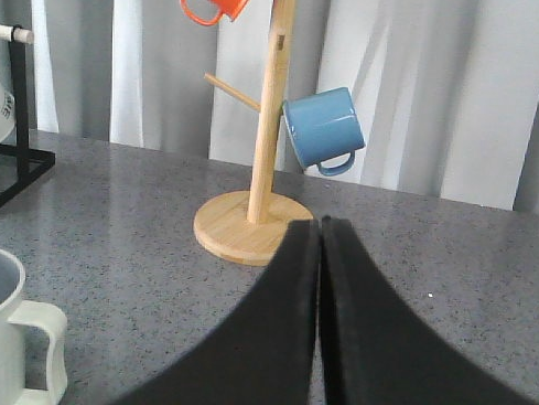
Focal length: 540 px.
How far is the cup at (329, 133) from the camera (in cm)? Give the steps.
True size ≈ 6.9 cm
Opposite edges: (292, 143), (360, 125)
Apparent size = √((360 - 292)² + (143 - 125)²) = 70 px
Depth = focal length × true size / apparent size = 540 × 6.9 / 70 = 53.2 cm
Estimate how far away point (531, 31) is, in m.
0.62
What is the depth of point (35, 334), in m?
0.41
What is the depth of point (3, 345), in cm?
31.2
